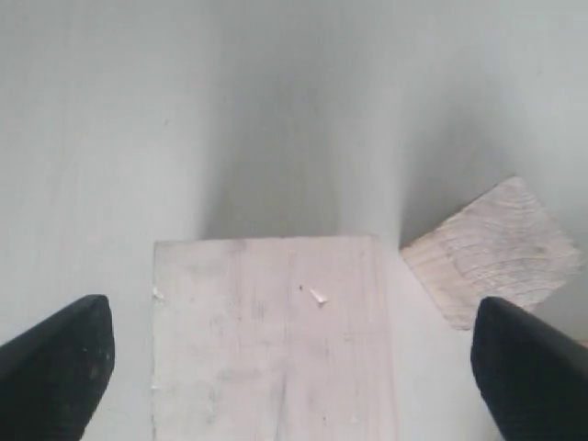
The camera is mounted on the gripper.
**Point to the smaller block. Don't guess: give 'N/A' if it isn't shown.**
(x=491, y=248)

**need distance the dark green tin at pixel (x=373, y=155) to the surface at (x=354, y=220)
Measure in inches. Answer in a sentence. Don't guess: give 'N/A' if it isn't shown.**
N/A

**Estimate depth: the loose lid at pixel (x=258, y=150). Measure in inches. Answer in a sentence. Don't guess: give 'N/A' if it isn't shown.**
N/A

